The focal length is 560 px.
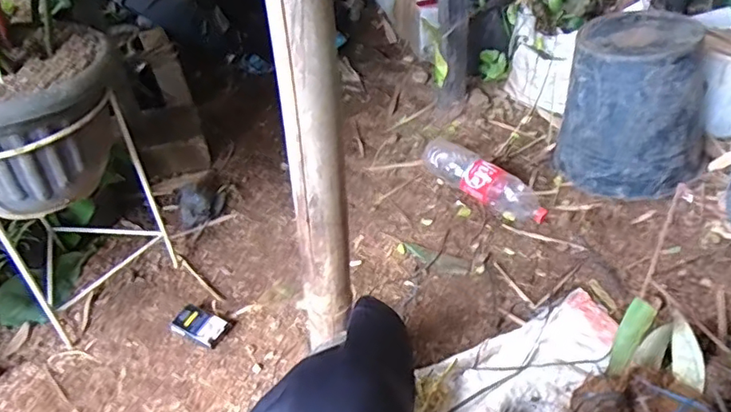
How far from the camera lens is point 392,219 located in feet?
4.15

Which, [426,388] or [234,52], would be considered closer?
[426,388]

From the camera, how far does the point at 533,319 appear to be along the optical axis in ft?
3.21

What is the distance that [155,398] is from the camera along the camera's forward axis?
931 mm

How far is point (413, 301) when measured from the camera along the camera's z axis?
1.06 metres

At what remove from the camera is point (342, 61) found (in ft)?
6.05

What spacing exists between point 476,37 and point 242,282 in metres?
1.00

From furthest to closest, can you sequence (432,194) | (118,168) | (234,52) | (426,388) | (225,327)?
1. (234,52)
2. (432,194)
3. (118,168)
4. (225,327)
5. (426,388)

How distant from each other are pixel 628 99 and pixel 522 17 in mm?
467

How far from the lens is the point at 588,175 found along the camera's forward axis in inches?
48.77

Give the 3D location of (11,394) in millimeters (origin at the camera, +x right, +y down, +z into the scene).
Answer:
(-602, 320, 946)

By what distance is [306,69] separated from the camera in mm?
532

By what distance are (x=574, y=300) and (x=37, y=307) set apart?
1.00 m

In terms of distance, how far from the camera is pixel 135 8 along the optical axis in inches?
73.91

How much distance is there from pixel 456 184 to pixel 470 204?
0.07 m

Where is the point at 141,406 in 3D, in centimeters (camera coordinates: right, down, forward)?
(-37.0, 33.1, 92.0)

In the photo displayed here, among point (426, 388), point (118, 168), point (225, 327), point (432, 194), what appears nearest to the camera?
point (426, 388)

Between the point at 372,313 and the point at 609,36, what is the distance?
3.441 feet

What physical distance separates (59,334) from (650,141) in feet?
4.00

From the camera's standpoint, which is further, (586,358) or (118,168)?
(118,168)

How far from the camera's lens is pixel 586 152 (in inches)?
48.64

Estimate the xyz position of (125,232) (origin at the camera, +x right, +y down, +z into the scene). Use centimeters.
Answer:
(-51.3, 5.7, 119.0)

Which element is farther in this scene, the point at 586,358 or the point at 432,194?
the point at 432,194
